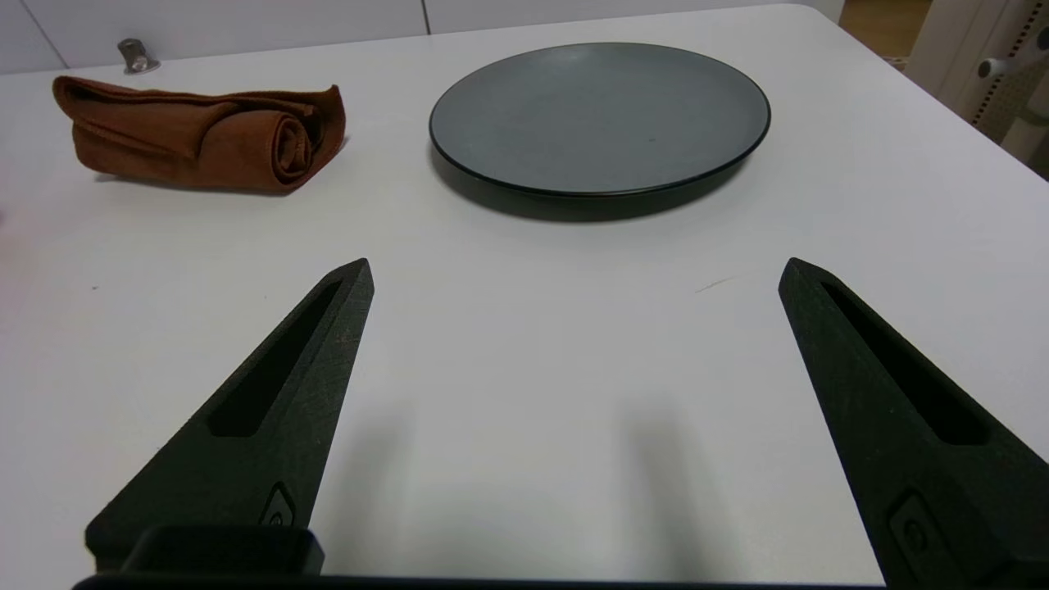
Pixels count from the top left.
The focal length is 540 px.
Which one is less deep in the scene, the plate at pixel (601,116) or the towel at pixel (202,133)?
towel

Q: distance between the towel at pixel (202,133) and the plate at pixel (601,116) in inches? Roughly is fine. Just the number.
11

